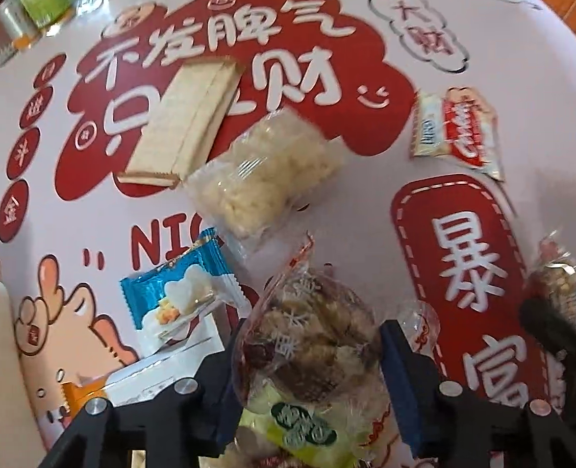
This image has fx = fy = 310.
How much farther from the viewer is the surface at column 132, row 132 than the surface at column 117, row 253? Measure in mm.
31

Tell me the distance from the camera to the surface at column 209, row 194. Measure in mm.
174

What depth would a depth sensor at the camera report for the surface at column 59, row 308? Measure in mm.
184

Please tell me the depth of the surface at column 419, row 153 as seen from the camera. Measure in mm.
202

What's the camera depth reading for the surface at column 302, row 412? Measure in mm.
143

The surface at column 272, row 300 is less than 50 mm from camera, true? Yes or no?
no

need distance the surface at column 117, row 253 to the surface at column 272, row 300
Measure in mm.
150

